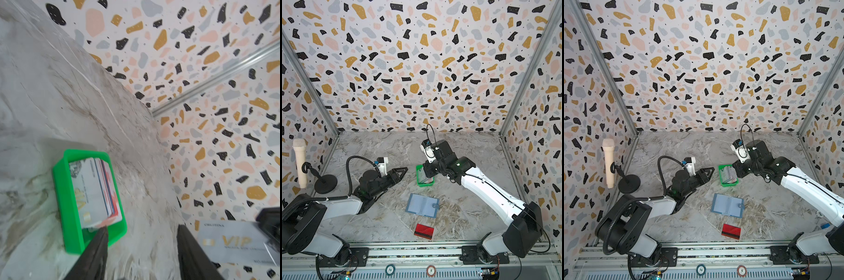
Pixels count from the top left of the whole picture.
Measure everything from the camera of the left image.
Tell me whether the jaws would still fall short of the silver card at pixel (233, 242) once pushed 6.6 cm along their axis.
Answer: no
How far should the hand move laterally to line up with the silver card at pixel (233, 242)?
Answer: right by 8.7 cm
